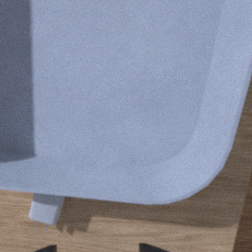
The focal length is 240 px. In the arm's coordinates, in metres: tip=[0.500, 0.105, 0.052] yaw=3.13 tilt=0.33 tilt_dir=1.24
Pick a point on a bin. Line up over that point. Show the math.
Bin: at (78, 89)
Spot straight below the gripper: (104, 198)
Offset right in the image ≈ -0.031 m
Offset up in the image ≈ 0.079 m
Image right, in the arm's axes = (cos(yaw), sin(yaw)) = (cos(3.13), sin(3.13)) = (-1.000, 0.012)
Image up, in the arm's axes = (-sin(yaw), cos(yaw)) = (-0.012, -1.000)
Move = offset right · image right + offset up · image up = -0.031 · (-1.000, 0.012) + 0.079 · (-0.012, -1.000) = (0.030, -0.079) m
Target = tip + move = (0.500, 0.105) + (0.030, -0.079) = (0.530, 0.026) m
Distance to move = √(0.030² + (-0.079)²) = 0.085 m
Already lined up (within 0.02 m)? 0.085 ≥ 0.02, so no
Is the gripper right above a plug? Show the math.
Plug: at (46, 208)
Spot straight below the gripper: (104, 198)
Offset right in the image ≈ -0.063 m
Offset up in the image ≈ -0.040 m
Image right, in the arm's axes = (cos(yaw), sin(yaw)) = (cos(3.13), sin(3.13)) = (-1.000, 0.012)
Image up, in the arm's axes = (-sin(yaw), cos(yaw)) = (-0.012, -1.000)
Move = offset right · image right + offset up · image up = -0.063 · (-1.000, 0.012) + (-0.040) · (-0.012, -1.000) = (0.063, 0.039) m
Target = tip + move = (0.500, 0.105) + (0.063, 0.039) = (0.563, 0.144) m
Distance to move = √(0.063² + 0.039²) = 0.074 m
Lined up (within 0.02 m)? 0.074 ≥ 0.02, so no
